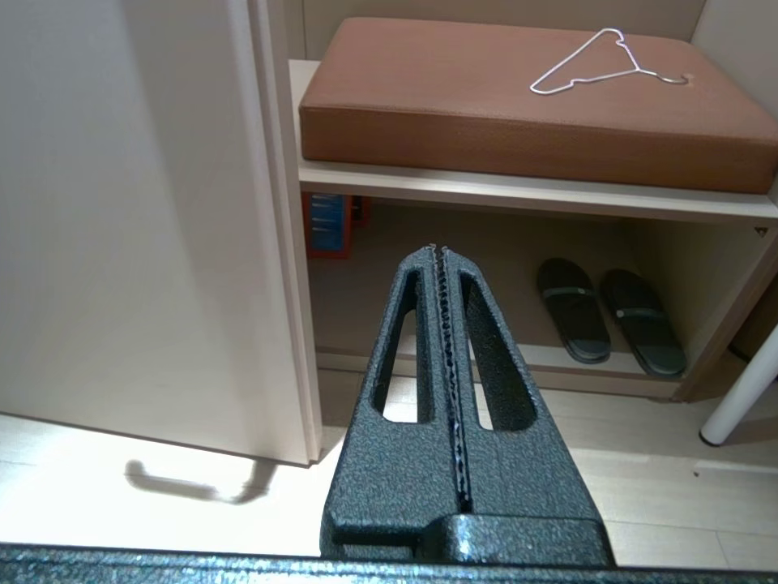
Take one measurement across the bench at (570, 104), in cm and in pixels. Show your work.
Real span ~ 65.6 cm
Endpoints: (310, 85), (775, 120)
Apparent span = sqrt((775 - 310)**2 + (120 - 85)**2) = 466 px
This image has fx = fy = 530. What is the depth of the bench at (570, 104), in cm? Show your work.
Depth = focal length * real span / apparent span = 530 * 65.6 / 466 = 74.6 cm
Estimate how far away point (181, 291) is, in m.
0.65
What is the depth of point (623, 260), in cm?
117.4
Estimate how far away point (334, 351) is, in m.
1.00
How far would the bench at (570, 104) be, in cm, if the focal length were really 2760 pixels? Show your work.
Depth = focal length * real span / apparent span = 2760 * 65.6 / 466 = 388.5 cm
